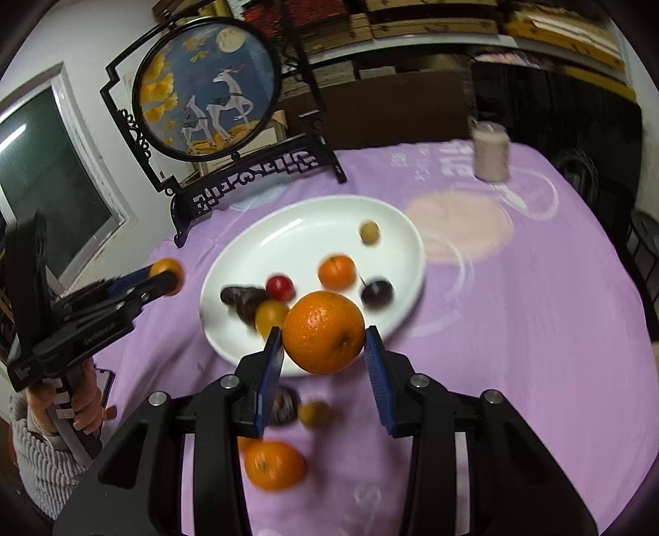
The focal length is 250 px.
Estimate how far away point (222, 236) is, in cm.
44.9
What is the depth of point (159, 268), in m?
0.194
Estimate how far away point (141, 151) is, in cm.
38.8
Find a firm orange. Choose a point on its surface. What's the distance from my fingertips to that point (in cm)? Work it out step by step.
Where the fingertips would meet: at (328, 339), depth ≈ 12.9 cm
Firm orange: at (323, 326), depth ≈ 10.6 cm
Forward = object depth - fingertip depth = 10.6 - 12.9 = -2.3 cm
Right of the fingertips ≈ -0.2 cm
Down from the fingertips ≈ -1.2 cm
Distance = √(forward² + right² + down²) = √((-2.3)² + (-0.2)² + (-1.2)²) = 2.6 cm
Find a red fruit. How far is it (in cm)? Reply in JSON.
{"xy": [280, 285], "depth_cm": 25.8}
